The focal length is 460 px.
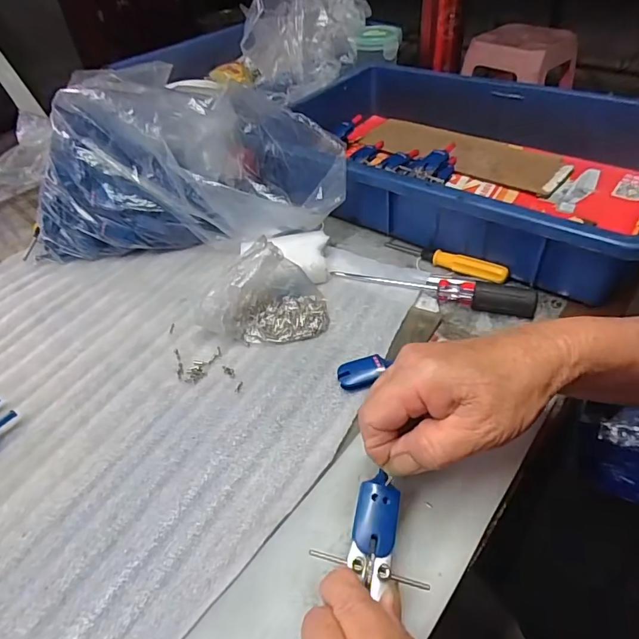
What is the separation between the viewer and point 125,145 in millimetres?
434

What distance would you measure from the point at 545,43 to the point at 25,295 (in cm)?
182.0

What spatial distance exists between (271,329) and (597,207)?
0.374 m

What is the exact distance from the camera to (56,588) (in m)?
0.255

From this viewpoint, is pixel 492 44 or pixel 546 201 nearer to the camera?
pixel 546 201

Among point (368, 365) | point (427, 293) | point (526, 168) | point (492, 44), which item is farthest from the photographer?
point (492, 44)

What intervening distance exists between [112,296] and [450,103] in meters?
0.503

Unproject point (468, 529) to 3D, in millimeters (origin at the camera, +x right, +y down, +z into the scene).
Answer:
(84, 118, 256)

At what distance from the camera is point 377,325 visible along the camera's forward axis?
383mm

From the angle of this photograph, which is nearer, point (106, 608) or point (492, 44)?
point (106, 608)

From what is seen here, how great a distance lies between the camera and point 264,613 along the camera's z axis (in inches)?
9.17

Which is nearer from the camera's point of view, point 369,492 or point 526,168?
point 369,492

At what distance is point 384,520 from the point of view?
23.4 centimetres

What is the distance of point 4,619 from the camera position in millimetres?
246

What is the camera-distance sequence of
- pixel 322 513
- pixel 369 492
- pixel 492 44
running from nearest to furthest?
pixel 369 492 → pixel 322 513 → pixel 492 44

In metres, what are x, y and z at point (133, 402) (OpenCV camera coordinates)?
(-0.142, 0.063, 0.346)

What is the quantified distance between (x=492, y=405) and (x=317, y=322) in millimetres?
194

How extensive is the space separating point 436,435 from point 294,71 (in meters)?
0.576

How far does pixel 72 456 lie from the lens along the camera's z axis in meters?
0.315

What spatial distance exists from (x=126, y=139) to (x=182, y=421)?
0.906 ft

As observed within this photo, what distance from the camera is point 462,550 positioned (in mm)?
249

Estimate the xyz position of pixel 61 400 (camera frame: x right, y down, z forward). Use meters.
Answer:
(-0.199, 0.063, 0.352)

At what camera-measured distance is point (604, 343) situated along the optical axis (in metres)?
0.232
